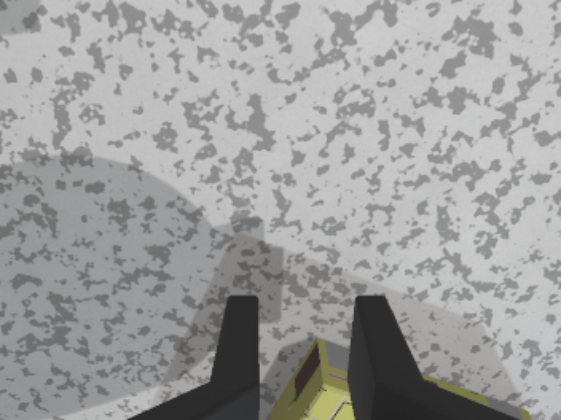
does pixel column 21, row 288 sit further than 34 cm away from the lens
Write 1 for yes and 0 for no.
0
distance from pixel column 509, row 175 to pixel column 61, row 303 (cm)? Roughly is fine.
12 cm
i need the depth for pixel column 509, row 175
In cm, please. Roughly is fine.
15 cm
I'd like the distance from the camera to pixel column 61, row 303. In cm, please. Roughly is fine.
17 cm
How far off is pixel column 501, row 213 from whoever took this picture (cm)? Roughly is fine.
16 cm
